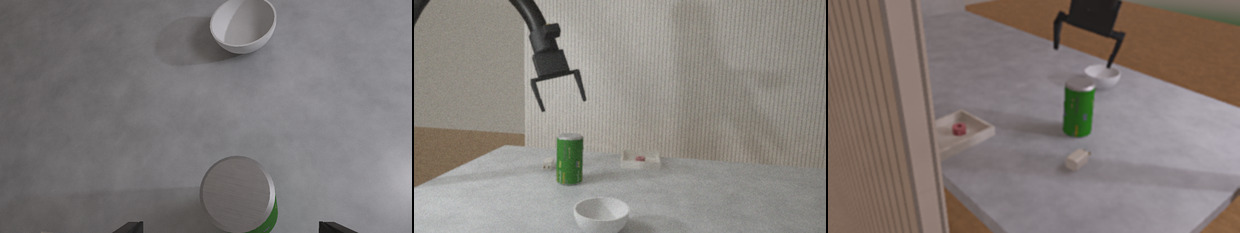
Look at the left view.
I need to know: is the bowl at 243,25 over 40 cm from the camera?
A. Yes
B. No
A.

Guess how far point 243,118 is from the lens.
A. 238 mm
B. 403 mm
B.

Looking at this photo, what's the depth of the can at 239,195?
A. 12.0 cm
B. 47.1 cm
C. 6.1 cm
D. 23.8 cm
D.

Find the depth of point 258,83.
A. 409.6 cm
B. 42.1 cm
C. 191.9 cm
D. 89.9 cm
B.

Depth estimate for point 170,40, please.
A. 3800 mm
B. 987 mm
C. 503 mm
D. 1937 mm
C.

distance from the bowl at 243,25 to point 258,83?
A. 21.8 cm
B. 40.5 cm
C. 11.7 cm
C.

